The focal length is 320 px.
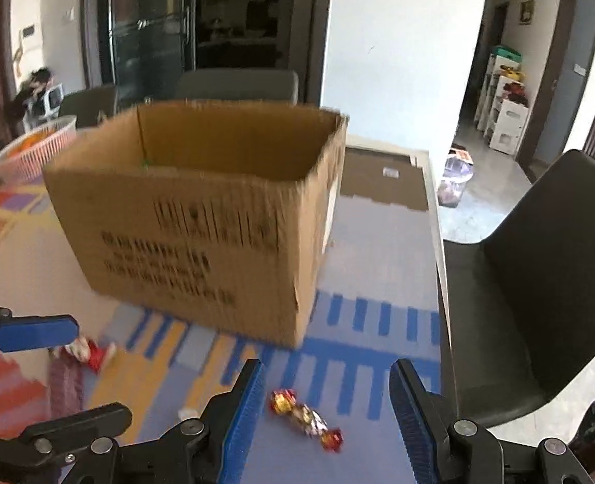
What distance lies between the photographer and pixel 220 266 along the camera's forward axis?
0.203m

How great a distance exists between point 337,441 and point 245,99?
2.571ft

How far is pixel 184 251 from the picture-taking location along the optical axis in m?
0.204

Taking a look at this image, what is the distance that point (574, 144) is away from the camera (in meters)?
1.622

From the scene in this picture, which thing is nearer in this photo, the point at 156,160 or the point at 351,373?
the point at 351,373

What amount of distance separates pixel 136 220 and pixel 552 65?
11.973 feet

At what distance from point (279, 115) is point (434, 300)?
23.3 centimetres

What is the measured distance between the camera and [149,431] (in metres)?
0.191

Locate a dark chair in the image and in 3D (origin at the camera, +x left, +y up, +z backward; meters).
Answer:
[556,276], at (-0.485, -0.050, -0.452)

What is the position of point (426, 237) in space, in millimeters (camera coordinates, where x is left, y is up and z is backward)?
(-161, 9, -379)

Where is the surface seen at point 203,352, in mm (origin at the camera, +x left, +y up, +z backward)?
(81, -91, -250)

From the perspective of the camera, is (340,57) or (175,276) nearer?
(175,276)

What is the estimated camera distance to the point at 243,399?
90 millimetres

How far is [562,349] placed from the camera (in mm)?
393

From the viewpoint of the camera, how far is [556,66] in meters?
2.020

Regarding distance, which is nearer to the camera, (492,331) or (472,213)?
(492,331)

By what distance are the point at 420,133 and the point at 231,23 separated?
3.159 metres

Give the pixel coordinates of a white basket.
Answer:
(39, 144)

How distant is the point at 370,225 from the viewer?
0.394 meters
